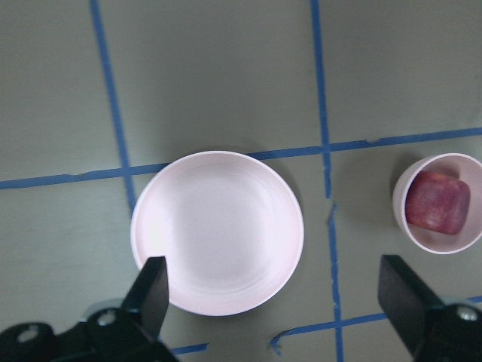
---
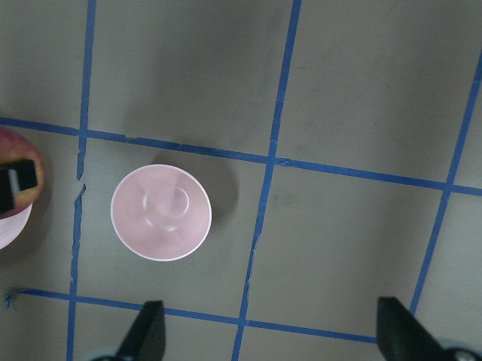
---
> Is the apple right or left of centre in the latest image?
Left
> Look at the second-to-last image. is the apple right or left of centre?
Right
